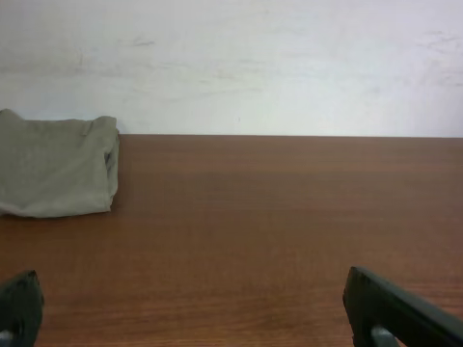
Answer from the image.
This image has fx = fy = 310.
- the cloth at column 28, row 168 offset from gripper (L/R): Left 24.9 cm.
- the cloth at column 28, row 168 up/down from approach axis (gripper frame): Down 12.5 cm.
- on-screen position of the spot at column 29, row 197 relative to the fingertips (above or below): Above.
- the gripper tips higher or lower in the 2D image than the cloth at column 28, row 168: Lower.
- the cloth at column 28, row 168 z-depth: 46.5 cm.
